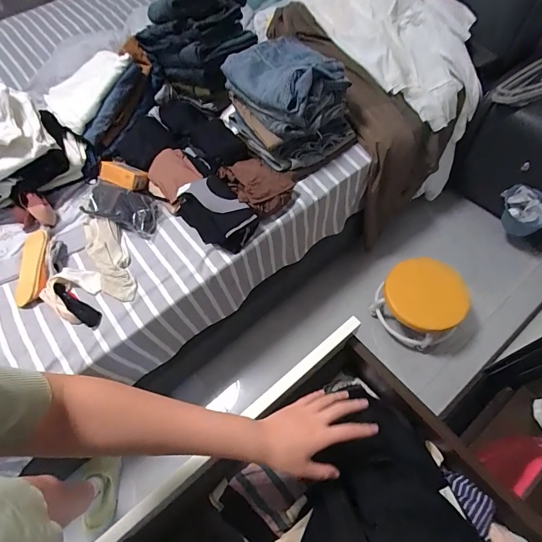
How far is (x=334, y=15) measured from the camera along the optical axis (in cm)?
114.7

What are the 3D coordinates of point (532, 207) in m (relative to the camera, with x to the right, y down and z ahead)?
(0.906, -0.221, 1.209)

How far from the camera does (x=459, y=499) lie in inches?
18.66

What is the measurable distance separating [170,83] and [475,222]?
126.5cm

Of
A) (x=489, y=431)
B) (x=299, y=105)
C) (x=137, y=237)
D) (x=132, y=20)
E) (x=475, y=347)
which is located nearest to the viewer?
(x=299, y=105)

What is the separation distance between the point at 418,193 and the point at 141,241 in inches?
42.95

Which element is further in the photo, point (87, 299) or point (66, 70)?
point (66, 70)

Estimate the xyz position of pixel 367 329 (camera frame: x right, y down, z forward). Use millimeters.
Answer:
(350, 212, 1262)

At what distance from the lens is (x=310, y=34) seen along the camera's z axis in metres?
1.157

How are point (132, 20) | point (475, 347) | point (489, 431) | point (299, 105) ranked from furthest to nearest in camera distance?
point (132, 20) → point (475, 347) → point (489, 431) → point (299, 105)

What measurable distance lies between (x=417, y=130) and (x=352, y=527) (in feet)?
3.605

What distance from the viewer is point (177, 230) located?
3.208 feet

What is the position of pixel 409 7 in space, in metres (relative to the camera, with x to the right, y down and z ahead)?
(0.434, -0.825, 1.091)

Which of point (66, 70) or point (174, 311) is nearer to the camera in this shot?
point (174, 311)

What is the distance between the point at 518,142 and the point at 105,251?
1.395 metres

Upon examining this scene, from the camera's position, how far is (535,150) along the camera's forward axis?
47.46 inches

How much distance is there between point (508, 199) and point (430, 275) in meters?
0.454

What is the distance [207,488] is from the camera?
1.733 ft

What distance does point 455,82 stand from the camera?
1.123 metres

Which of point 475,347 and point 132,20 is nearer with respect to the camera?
point 475,347

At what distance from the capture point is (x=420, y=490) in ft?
1.568

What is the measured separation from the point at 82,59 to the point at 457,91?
1323mm

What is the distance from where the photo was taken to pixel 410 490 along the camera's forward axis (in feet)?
1.569
